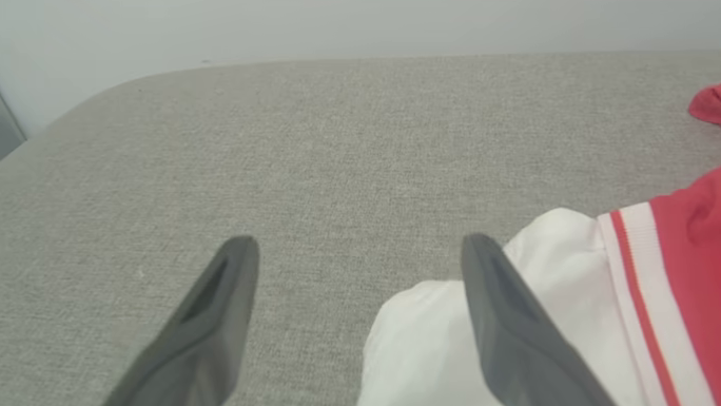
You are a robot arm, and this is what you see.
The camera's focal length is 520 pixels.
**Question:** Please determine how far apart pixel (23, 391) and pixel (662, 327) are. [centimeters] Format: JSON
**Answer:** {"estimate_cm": 22.9}

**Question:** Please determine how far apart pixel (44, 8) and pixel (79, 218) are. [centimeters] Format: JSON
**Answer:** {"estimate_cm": 50.8}

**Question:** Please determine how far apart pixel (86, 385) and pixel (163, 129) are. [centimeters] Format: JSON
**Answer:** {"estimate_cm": 20.3}

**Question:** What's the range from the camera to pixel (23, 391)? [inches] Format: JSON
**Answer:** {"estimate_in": 7.7}

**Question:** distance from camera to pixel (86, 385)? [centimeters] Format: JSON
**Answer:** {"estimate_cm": 19.1}

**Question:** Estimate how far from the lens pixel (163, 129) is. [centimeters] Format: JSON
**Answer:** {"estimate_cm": 35.4}

